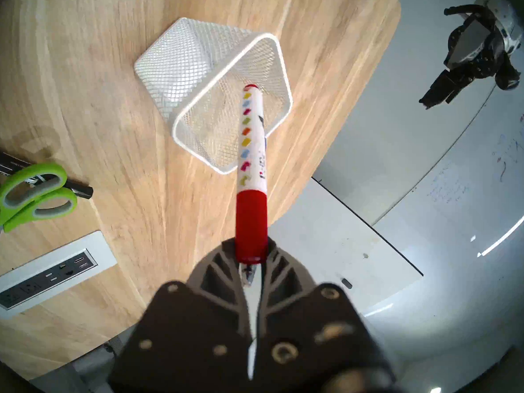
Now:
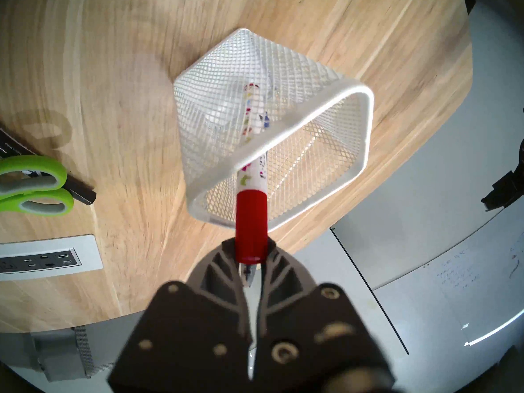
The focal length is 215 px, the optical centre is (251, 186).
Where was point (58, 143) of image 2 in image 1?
[51, 151]
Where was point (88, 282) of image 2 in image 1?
[108, 283]
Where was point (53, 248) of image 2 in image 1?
[68, 254]
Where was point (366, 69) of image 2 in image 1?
[284, 21]
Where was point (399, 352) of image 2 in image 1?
[413, 276]
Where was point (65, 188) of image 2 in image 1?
[66, 187]
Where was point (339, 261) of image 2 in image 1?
[333, 209]
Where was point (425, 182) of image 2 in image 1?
[392, 113]
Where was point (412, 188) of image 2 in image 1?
[382, 122]
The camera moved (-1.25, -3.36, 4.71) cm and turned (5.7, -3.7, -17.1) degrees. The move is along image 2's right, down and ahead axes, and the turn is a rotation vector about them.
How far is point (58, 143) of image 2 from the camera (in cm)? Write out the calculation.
Match in image 1: (51, 151)
Lens distortion: too large to triangulate
Estimated depth ~ 14.7 cm
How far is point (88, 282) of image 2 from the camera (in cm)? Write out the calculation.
Match in image 1: (108, 283)
Lens distortion: too large to triangulate
Estimated depth ~ 35.2 cm
